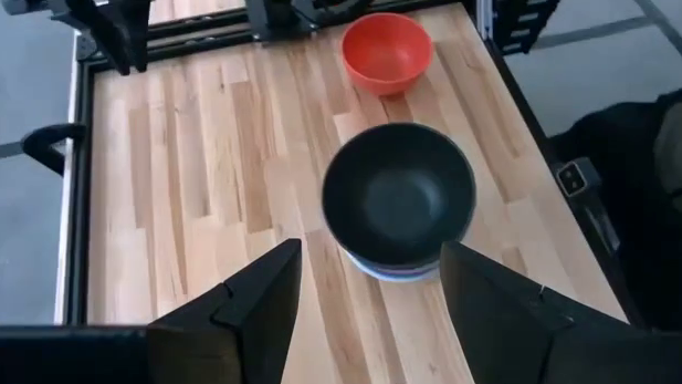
Input: How far does the camera sit from the black bowl located at (x=399, y=197) (mm)? Digits only.
Output: 401
Input: Can you tell how far the point at (x=545, y=262) is from the camera (mm)? Digits only.
Output: 514
Input: At what distance from the camera does the point at (x=480, y=301) appear (mm)? Digits only.
Output: 83
Input: From where the camera stands, is the point at (x=518, y=163) or the point at (x=186, y=313) closer?
Output: point at (x=186, y=313)
